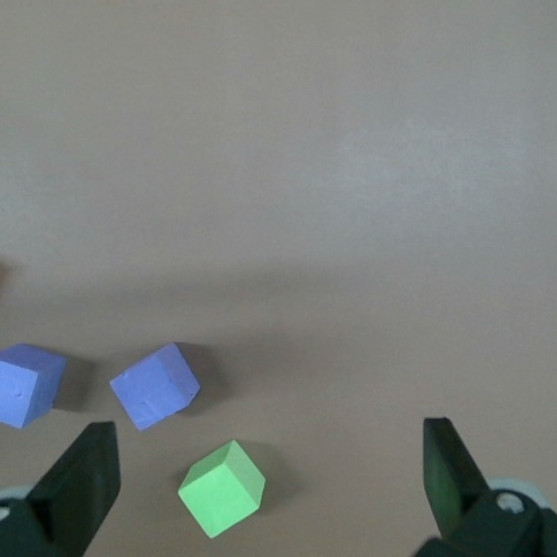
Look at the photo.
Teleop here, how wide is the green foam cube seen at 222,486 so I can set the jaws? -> A grasp on the green foam cube seen at 222,486 requires a jaw opening of about 8.0 cm.
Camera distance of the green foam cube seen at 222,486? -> The green foam cube seen at 222,486 appears at a camera distance of 51.8 cm.
